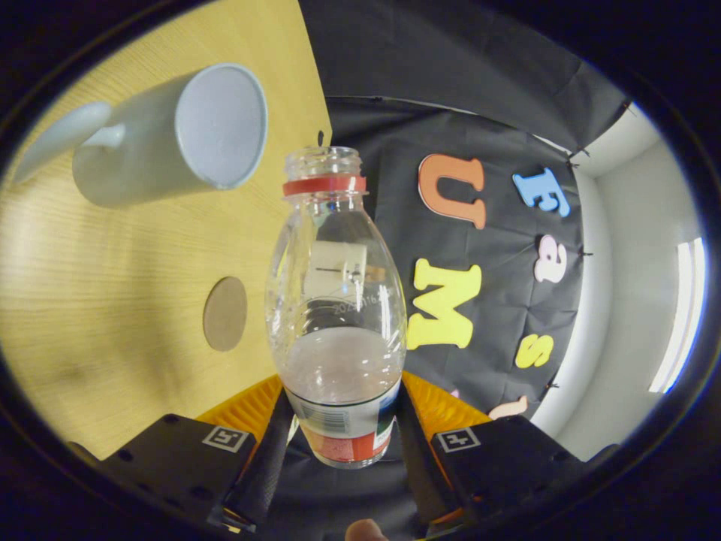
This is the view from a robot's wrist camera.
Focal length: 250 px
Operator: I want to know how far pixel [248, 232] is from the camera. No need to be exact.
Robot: 0.34 m.
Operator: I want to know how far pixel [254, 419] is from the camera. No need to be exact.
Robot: 0.08 m.
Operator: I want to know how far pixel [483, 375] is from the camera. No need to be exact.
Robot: 0.90 m.
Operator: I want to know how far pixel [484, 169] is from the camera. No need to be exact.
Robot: 0.90 m.
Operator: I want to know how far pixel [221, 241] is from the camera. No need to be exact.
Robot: 0.27 m.
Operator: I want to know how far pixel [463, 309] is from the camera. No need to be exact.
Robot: 0.88 m.
